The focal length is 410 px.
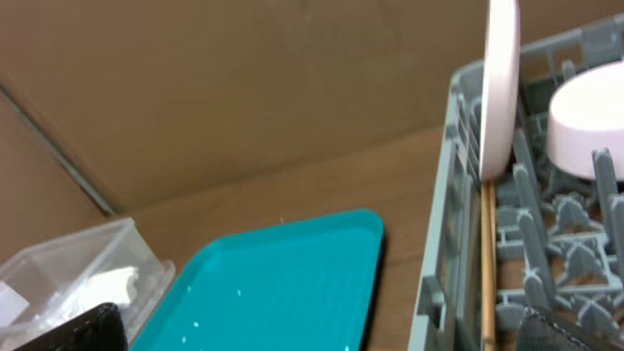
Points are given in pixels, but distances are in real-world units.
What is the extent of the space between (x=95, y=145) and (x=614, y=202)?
924 mm

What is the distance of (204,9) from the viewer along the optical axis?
0.619 m

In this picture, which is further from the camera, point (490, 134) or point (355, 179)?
point (355, 179)

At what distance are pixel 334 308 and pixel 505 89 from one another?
251 millimetres

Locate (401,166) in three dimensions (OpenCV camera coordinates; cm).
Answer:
(12.5, -1.2, 56.8)

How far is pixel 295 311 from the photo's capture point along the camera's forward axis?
0.426m

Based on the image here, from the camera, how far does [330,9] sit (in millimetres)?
562

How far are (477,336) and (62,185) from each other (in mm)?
1039

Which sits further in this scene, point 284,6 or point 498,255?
point 284,6

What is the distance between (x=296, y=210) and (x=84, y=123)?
545 mm

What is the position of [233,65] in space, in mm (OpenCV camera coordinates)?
(-126, -177, 661)

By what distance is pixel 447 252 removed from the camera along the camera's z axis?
289 mm

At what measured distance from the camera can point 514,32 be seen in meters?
0.316

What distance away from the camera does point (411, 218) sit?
18.25 inches

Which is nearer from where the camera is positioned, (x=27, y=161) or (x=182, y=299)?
(x=182, y=299)

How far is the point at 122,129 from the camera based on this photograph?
83.6cm

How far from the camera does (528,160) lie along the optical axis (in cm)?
34.6

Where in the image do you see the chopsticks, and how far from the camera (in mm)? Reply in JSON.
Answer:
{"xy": [489, 278], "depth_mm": 305}
